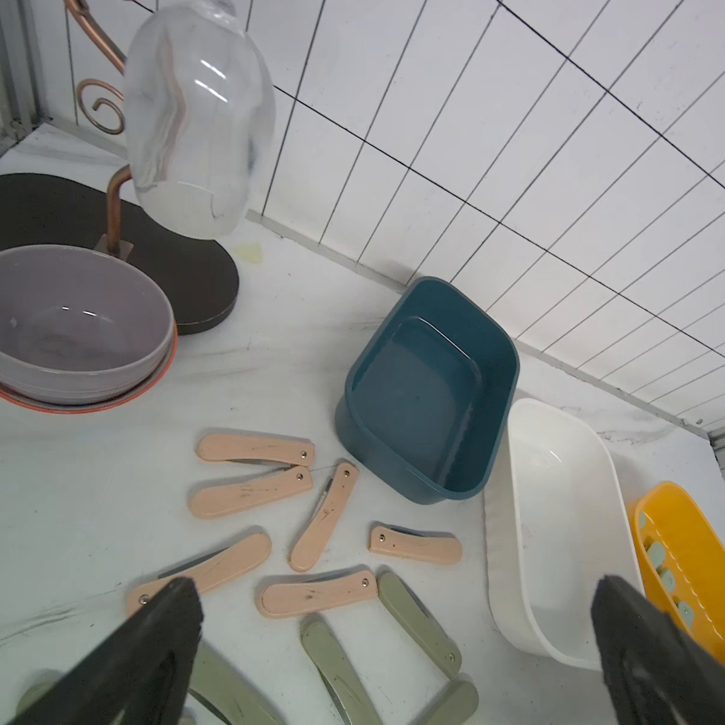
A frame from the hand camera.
Measure the gap from the fingertips to the grey bowl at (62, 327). Answer in m.
~0.323 metres
